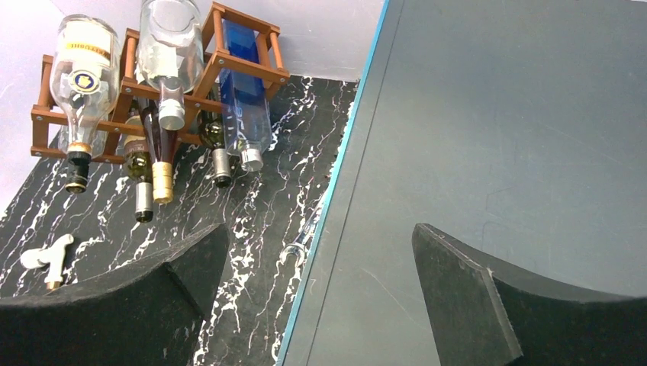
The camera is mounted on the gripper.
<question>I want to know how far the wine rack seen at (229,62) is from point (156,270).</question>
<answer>47.4 cm</answer>
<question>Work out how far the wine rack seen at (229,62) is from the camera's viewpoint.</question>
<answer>50.2 cm</answer>
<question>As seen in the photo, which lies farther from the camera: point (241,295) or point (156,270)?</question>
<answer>point (241,295)</answer>
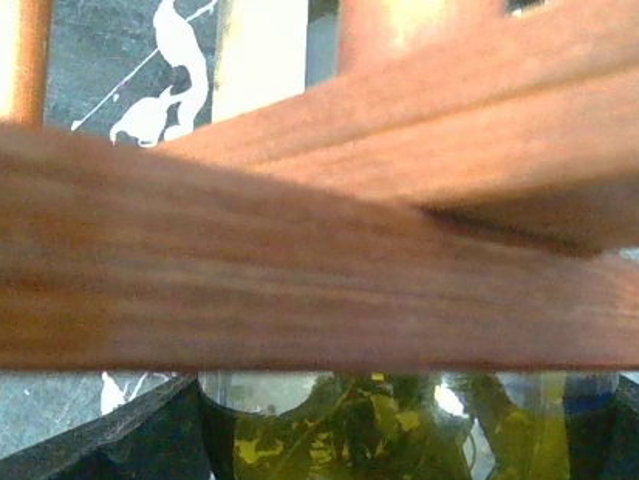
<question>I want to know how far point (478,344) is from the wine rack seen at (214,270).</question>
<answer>2.0 cm</answer>
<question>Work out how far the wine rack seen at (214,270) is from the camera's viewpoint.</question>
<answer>3.8 cm</answer>
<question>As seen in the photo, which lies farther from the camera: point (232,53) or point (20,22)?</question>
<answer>point (20,22)</answer>
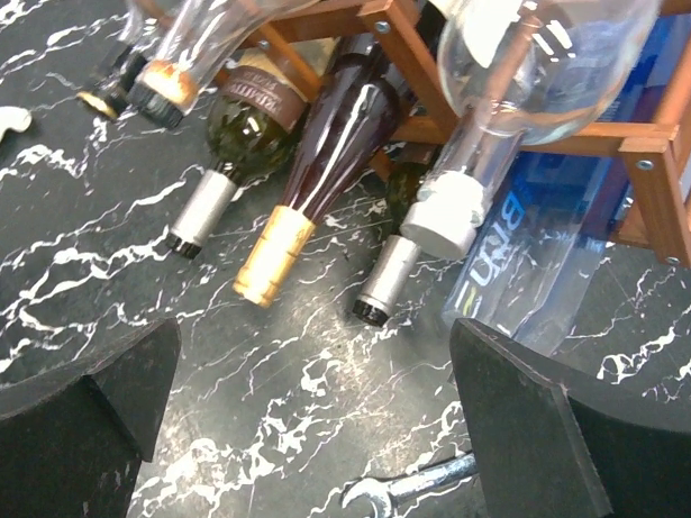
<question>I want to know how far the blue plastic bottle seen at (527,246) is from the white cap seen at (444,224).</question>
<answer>12.0 cm</answer>
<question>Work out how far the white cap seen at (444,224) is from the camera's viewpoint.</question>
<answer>22.2 cm</answer>
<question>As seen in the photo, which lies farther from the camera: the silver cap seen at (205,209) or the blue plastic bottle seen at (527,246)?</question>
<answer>the silver cap</answer>
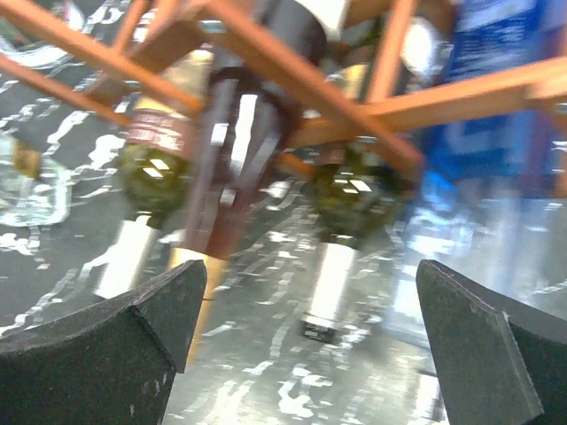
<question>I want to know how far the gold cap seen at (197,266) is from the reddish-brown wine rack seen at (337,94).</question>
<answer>11.5 cm</answer>
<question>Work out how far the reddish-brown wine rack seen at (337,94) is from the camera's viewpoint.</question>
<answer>19.8 cm</answer>
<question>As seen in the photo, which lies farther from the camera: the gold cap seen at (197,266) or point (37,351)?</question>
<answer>the gold cap seen at (197,266)</answer>
